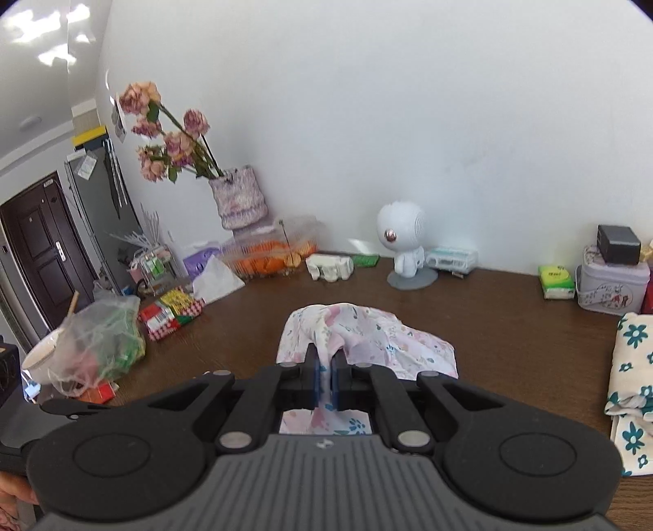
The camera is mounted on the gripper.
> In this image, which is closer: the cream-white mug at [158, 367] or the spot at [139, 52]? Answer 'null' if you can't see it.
null
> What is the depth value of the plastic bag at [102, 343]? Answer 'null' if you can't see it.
Estimated at 0.460 meters.
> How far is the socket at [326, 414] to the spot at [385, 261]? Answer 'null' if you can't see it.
null
